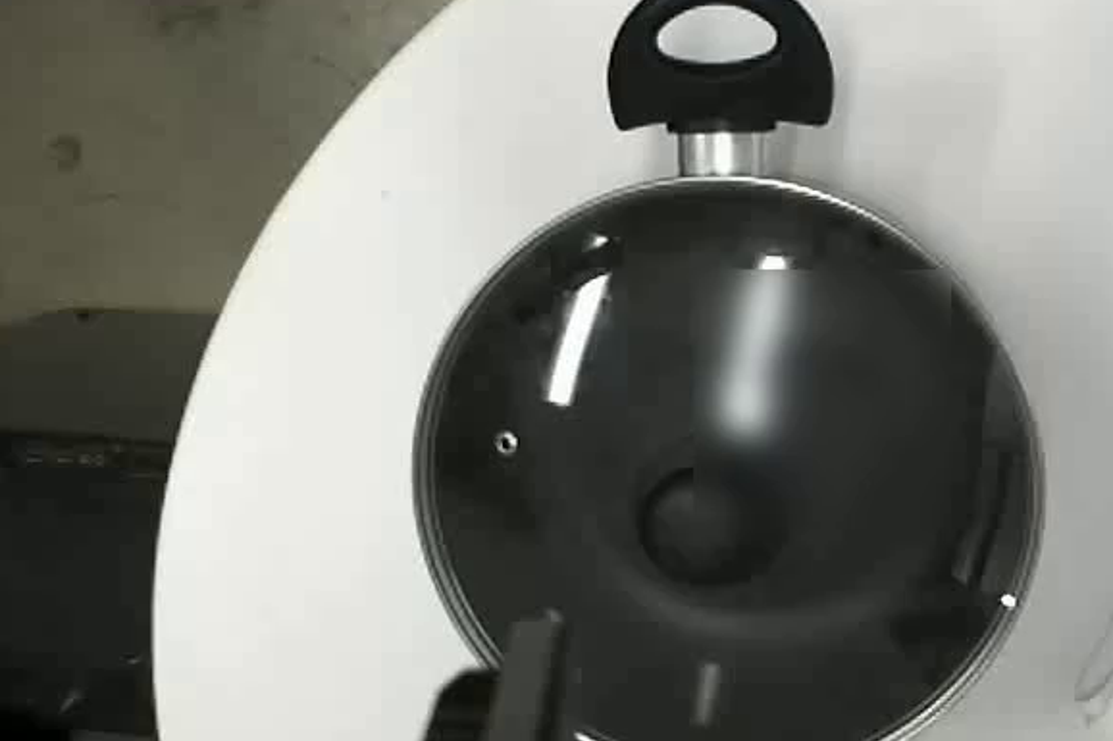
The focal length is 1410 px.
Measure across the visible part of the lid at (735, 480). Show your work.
True size ≈ 24.9 cm
Endpoints: (493, 278), (970, 677)
Size in the image = √((970 − 493)² + (677 − 278)²) = 622 px
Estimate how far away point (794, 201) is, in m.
0.522
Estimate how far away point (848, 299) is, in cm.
59.9
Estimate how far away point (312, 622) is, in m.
0.749
